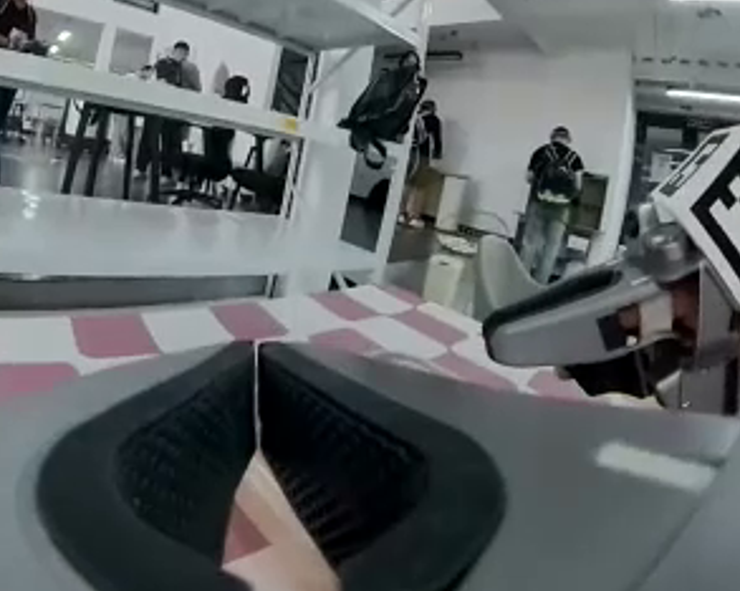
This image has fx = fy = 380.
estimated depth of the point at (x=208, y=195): 307 cm
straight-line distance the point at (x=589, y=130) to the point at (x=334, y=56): 425 cm
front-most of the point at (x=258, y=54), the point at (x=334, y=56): the point at (x=334, y=56)
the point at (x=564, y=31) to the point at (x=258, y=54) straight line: 387 cm
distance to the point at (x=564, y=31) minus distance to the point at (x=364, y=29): 271 cm
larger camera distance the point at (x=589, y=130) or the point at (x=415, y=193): the point at (x=415, y=193)
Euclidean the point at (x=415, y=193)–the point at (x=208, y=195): 346 cm
